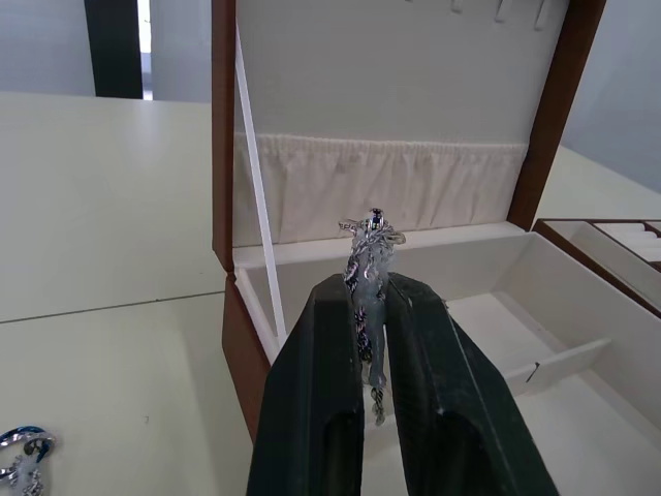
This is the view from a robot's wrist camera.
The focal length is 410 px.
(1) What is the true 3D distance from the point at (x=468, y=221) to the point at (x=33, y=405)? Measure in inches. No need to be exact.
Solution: approximately 11 inches
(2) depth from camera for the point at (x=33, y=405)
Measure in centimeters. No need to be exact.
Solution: approximately 19 centimeters
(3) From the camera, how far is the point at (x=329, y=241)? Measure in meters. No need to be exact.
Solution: approximately 0.26 meters
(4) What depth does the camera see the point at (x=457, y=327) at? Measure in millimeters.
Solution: approximately 73 millimeters
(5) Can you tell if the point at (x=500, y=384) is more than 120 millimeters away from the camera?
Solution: nope
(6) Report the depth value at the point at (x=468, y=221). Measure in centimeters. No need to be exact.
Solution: approximately 31 centimeters
